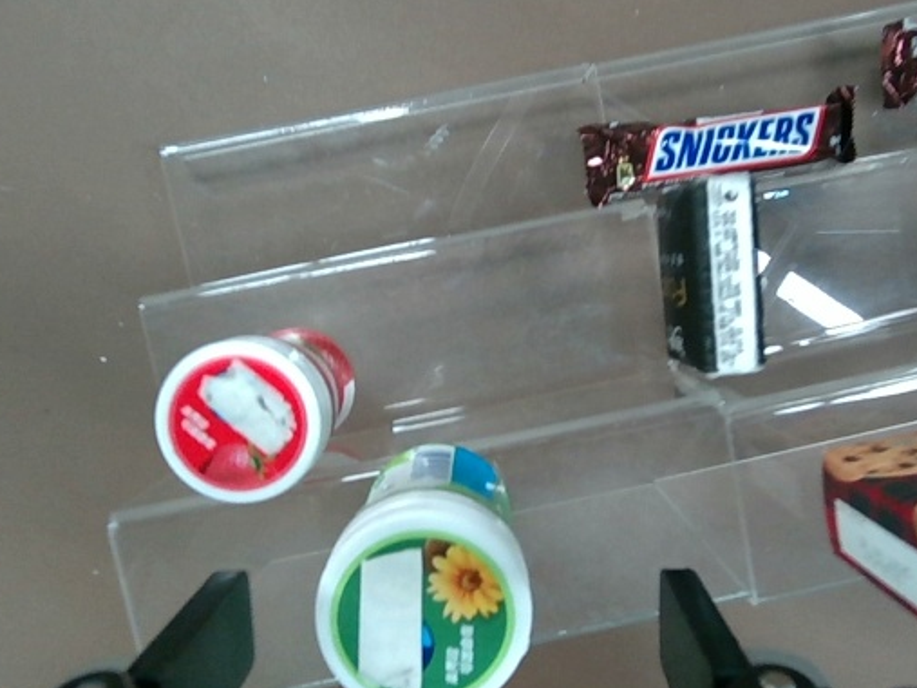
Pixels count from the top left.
- Report the horizontal and vertical correction that brings the gripper in line with the green gum at (422,603). In mm, please.
= 10 to the left, 14 down
- The green gum at (422,603): how far in front of the fingers, along the direction the hand points? In mm, please.
= 15
